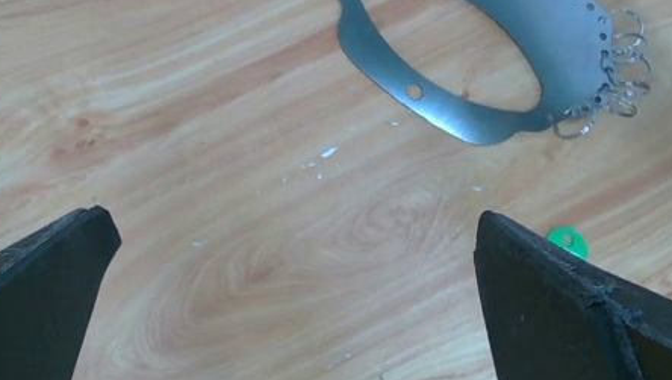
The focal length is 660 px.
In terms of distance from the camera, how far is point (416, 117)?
0.344 meters

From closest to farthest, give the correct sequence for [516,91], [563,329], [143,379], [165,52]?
[563,329] < [143,379] < [165,52] < [516,91]

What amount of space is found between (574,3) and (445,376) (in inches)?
8.36

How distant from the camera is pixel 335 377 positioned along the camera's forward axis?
31.7 centimetres

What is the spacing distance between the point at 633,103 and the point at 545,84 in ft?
0.165

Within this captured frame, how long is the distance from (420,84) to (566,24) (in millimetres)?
91

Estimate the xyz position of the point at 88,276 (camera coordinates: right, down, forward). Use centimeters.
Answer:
(-5.3, 1.9, 13.9)

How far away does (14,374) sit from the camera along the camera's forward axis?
101 millimetres

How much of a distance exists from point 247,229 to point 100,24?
132mm

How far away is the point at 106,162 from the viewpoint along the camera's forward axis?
1.044ft

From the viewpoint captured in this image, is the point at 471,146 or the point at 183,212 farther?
the point at 471,146

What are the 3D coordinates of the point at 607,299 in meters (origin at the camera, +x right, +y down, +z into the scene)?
(0.039, 0.016, 0.099)

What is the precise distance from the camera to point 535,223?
0.344 m

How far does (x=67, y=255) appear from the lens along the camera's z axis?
0.407 ft

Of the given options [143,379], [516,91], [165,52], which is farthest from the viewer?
[516,91]

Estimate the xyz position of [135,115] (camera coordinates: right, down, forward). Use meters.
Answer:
(-0.102, -0.038, 0.324)

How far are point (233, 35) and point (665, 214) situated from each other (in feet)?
0.803

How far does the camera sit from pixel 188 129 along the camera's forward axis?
32.7cm

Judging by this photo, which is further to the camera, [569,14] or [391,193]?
[569,14]

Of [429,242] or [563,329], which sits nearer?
[563,329]

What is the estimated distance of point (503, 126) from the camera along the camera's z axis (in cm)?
34.9

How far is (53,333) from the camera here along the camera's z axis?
11.8 cm

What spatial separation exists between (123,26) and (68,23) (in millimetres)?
28
